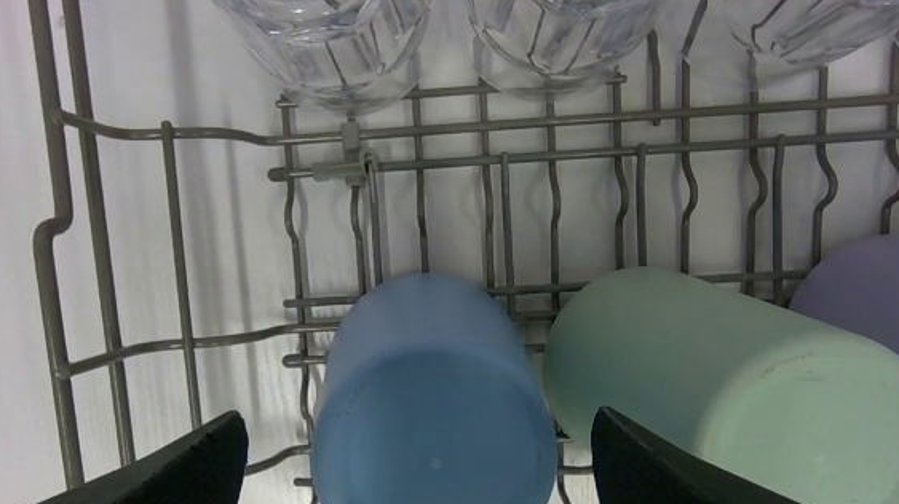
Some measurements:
Prompt: Which way would you flick the blue cup located at [433, 450], right or left from the camera's view, to shrink its gap to the lilac-purple cup located at [863, 291]?
Response: right

Prompt: If the lilac-purple cup located at [863, 291] and the blue cup located at [433, 450] were both pushed rightward across the camera's view, which of the blue cup located at [433, 450] or the lilac-purple cup located at [863, 291] would be in the lead?
Response: the lilac-purple cup

